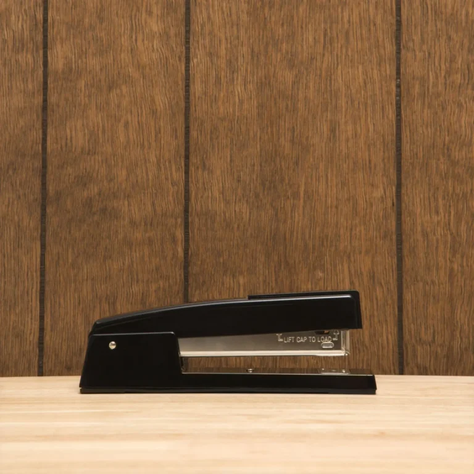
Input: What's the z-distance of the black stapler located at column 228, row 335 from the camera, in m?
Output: Depth: 0.542 metres.
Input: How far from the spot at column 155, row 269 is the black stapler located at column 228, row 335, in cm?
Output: Estimated: 12.1 centimetres.
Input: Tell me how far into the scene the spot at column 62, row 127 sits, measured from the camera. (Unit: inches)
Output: Somewhere near 25.4 inches.
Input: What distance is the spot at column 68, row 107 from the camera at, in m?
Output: I'd estimate 0.645 metres.
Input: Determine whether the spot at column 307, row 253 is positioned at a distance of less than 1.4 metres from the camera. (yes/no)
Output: yes
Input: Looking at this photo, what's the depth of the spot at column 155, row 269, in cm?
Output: 63.9 centimetres.
